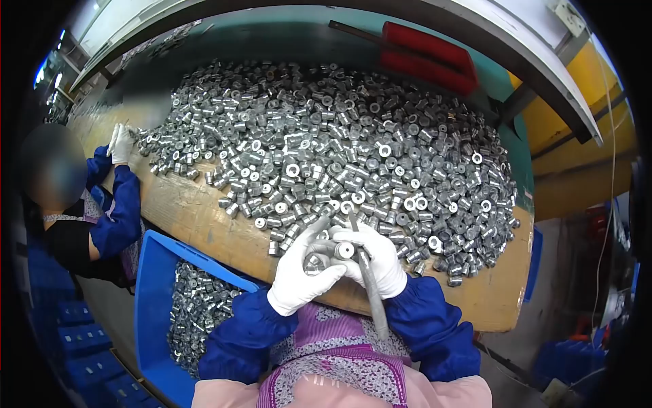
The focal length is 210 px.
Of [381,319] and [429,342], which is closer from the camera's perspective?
[381,319]

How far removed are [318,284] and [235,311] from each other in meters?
0.154

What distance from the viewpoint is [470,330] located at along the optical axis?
254mm

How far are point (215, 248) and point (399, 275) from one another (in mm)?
350

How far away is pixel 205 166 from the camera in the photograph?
0.420 meters

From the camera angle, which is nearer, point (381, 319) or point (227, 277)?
point (381, 319)

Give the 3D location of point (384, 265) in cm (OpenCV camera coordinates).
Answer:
(7.4, 7.5, 26.7)

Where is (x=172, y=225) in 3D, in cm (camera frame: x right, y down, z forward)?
(-37.2, 3.6, 39.4)

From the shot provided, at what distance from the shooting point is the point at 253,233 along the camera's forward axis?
0.384 m

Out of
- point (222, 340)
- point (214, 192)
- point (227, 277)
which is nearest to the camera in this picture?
point (222, 340)

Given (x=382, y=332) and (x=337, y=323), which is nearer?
(x=382, y=332)

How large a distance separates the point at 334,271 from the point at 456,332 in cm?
24.1

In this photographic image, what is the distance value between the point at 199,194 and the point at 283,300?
314 mm

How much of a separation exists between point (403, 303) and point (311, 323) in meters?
0.218

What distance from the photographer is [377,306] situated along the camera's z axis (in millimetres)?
247

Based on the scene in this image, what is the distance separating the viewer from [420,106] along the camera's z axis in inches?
15.53

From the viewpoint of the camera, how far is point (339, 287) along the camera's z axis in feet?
1.178

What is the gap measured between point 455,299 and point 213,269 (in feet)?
1.674

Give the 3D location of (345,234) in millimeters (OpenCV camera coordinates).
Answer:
(23, 33, 279)

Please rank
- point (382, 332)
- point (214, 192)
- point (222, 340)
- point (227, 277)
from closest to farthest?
1. point (382, 332)
2. point (222, 340)
3. point (227, 277)
4. point (214, 192)

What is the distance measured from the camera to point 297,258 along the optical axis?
10.35 inches

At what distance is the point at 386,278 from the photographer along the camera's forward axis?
26.9cm

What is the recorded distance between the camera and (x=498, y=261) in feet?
1.146
